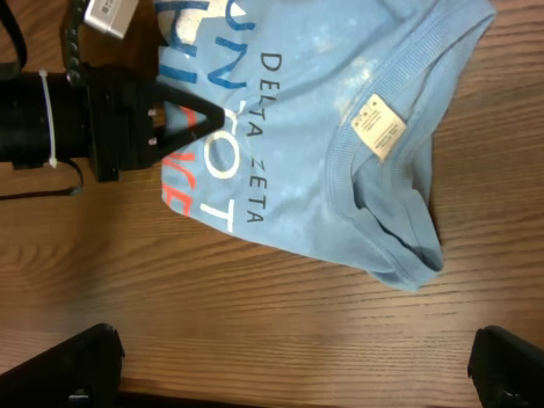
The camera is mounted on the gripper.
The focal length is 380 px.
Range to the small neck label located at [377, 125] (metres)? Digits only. 0.271
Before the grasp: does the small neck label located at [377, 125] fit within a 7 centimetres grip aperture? Yes
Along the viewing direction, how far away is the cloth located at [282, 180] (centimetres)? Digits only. 30.2
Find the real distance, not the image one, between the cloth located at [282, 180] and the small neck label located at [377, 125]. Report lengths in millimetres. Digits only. 85
